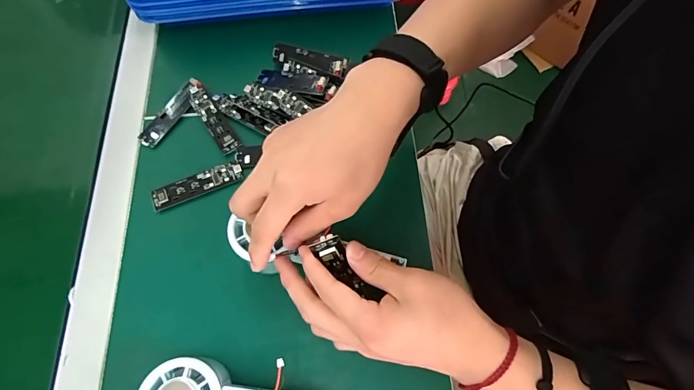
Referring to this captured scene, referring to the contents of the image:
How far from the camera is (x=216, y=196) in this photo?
1.279 feet

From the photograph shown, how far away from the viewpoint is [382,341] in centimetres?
25.3

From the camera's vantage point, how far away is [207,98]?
428mm

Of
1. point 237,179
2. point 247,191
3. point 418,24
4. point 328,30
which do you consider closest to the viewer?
point 247,191

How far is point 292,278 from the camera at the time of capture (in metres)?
0.29

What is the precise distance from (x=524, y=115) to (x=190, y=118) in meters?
0.55

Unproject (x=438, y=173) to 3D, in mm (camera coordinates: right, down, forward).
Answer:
(137, -32, 568)

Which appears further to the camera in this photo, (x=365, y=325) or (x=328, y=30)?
(x=328, y=30)

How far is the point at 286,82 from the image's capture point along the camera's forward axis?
42.5 centimetres

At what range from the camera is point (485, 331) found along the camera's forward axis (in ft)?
0.83

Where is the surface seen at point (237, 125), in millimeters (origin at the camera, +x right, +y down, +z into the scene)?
(-120, -76, 419)

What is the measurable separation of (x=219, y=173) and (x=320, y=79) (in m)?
0.14

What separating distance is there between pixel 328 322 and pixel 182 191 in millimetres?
214

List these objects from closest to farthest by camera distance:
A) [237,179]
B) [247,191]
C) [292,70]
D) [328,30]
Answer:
[247,191], [237,179], [292,70], [328,30]

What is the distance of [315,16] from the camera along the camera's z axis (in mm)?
485

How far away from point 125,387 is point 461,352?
27.9cm

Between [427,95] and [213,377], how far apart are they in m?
0.27

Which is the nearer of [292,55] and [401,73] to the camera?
[401,73]

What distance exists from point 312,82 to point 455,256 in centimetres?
29.8

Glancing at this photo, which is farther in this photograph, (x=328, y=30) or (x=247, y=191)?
(x=328, y=30)

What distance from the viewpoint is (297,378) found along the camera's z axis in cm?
32.6

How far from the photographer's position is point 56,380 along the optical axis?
33.3cm

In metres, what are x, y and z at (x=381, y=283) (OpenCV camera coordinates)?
(0.025, 0.064, 0.274)
